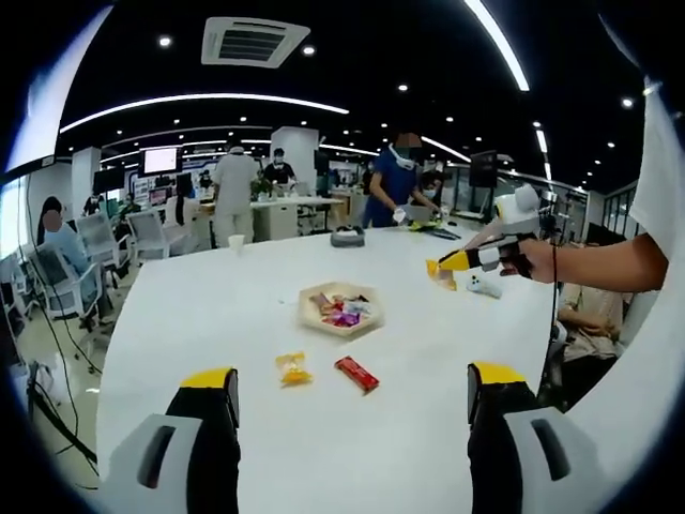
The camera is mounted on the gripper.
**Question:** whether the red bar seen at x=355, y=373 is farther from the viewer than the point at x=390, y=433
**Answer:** Yep

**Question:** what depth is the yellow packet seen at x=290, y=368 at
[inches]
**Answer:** 13.2

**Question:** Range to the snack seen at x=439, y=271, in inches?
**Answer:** 13.4

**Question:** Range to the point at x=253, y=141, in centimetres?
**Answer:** 535.0

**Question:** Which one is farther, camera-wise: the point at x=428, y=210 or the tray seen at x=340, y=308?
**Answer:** point at x=428, y=210

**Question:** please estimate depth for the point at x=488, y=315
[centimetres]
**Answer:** 54.1

